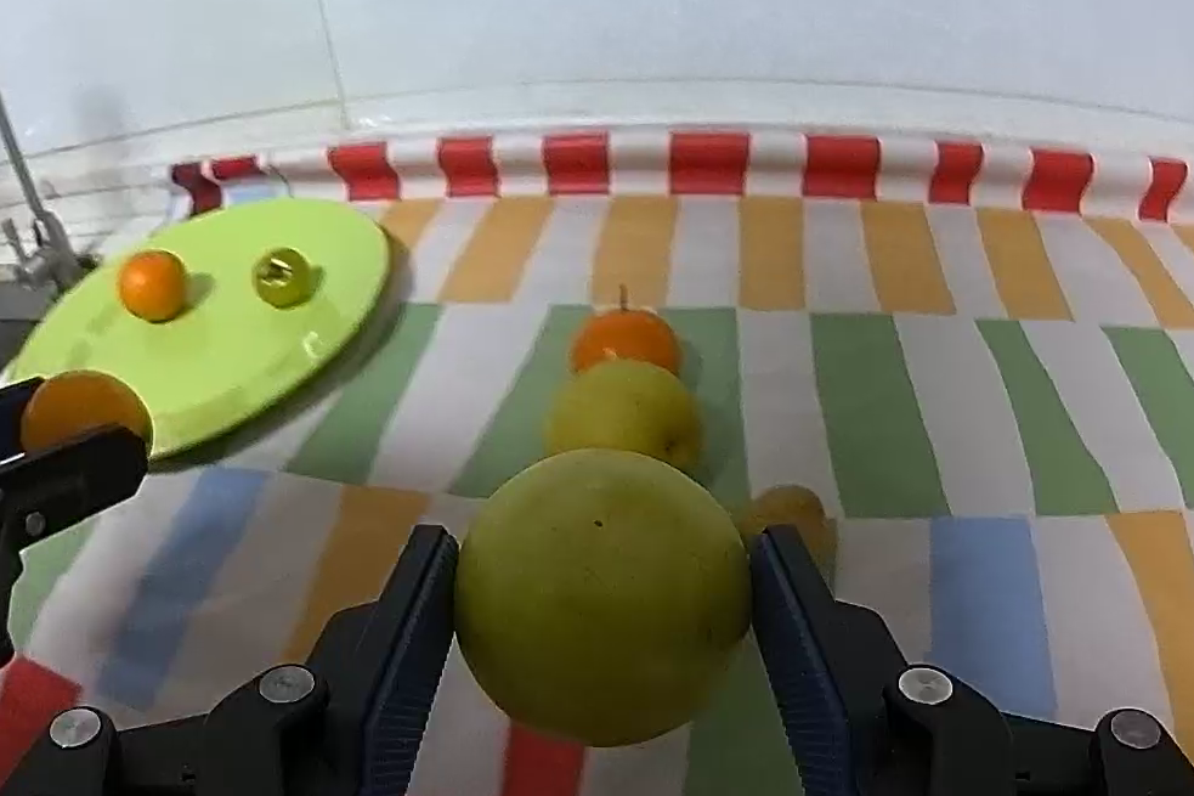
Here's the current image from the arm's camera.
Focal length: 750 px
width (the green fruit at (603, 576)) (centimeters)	4
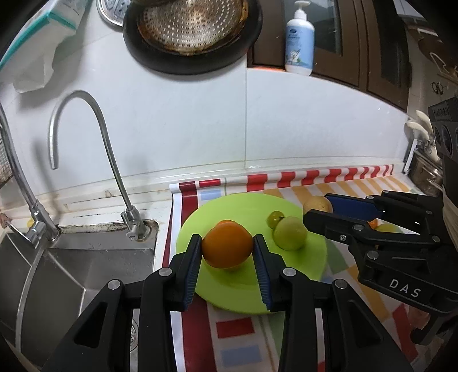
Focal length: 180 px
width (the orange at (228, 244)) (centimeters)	3
